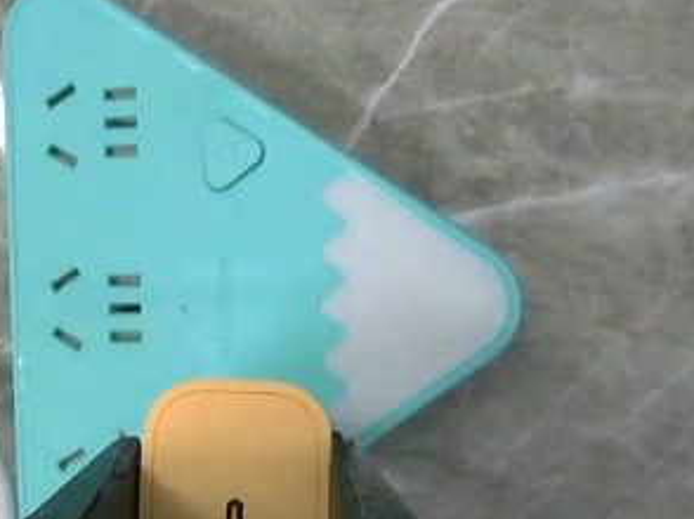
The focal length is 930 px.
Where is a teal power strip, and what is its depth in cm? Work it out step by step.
Location: (197, 239)
Endpoints: (11, 246), (452, 224)
Span in the image = √((452 − 11)² + (246 − 224)²) = 442 px
Actual span ≈ 10.0 cm
Depth = focal length × actual span ÷ span in the image = 930 × 10.0 ÷ 442 = 21.0 cm
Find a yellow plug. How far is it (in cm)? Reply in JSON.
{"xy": [234, 506], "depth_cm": 13.3}
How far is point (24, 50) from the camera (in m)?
0.212
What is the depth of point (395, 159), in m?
0.244
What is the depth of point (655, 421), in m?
0.249
